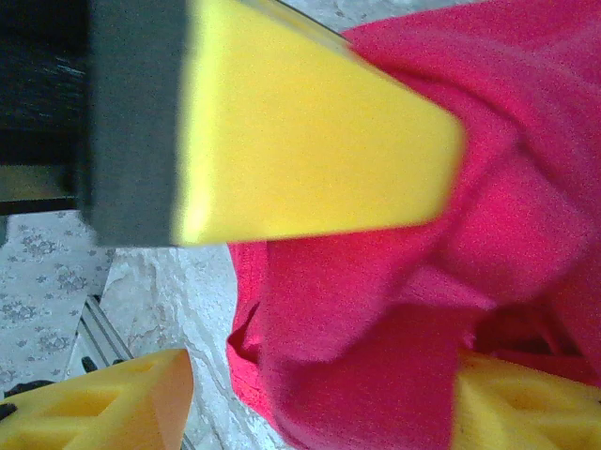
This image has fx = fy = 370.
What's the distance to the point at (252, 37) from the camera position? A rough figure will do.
about 43 millimetres
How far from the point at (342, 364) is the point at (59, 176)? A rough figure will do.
about 81 millimetres
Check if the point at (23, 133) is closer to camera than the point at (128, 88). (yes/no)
no
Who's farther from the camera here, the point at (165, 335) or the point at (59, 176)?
the point at (165, 335)
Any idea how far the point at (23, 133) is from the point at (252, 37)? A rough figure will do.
about 65 millimetres
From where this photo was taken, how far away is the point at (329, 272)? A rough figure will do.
about 66 millimetres
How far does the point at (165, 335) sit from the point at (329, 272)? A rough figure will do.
about 431 millimetres
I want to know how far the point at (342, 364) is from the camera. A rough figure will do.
about 71 millimetres
